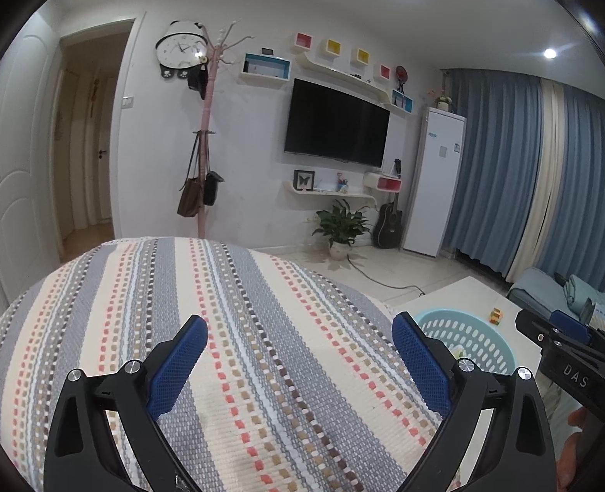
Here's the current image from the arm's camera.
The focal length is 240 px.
From the viewpoint of this shot, is the surface at (x=167, y=225) under 240 centimetres away?

Yes

From the viewpoint of this shot, is the surface at (x=248, y=169) under 400 centimetres away?

Yes

From the viewpoint of this shot, is the surface at (x=461, y=196) under 400 centimetres away?

Yes

From the viewpoint of this shot, is the surface at (x=263, y=359) under 9.6 centimetres away?

No

From the viewpoint of this shot, is the surface at (x=381, y=85) under 100 centimetres away?

No

From the viewpoint of this shot, is the surface at (x=332, y=92) under 400 centimetres away?

Yes

